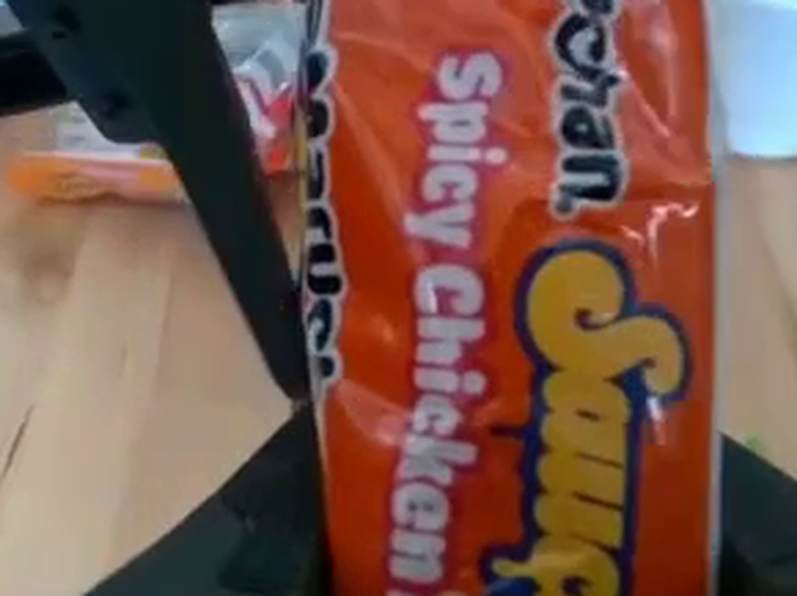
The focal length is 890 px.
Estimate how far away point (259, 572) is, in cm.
6.4
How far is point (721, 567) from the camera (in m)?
0.06
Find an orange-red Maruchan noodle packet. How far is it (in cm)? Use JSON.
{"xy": [509, 168], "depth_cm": 6.8}
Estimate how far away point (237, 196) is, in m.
0.13
